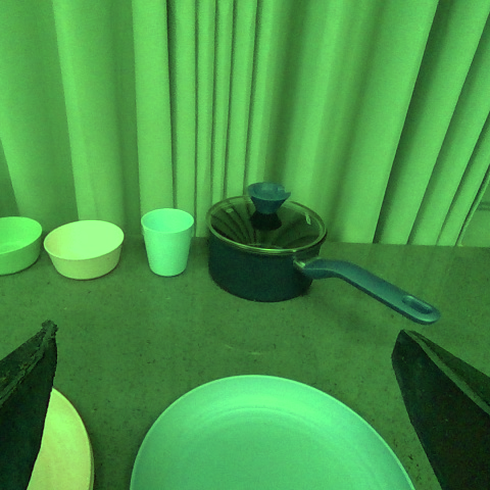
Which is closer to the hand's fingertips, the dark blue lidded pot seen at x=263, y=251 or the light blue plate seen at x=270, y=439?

Between the dark blue lidded pot seen at x=263, y=251 and the light blue plate seen at x=270, y=439, the closer to the fingers is the light blue plate.

